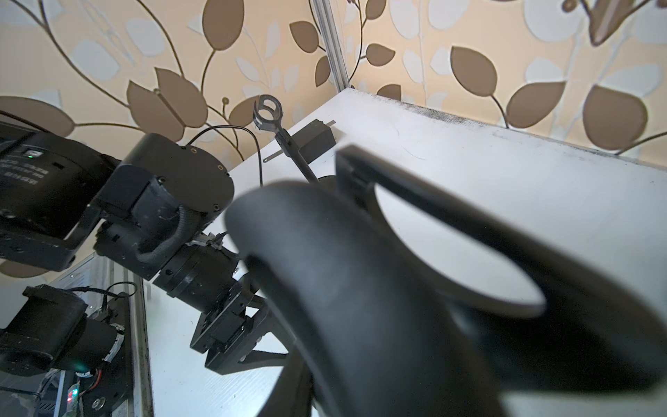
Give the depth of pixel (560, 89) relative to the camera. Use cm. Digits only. 36.9
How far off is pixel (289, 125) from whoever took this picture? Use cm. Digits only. 76.1
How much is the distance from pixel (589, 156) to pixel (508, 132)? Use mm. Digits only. 117
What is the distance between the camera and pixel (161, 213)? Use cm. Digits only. 18.0
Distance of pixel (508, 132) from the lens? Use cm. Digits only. 43.2
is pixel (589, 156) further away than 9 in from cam yep
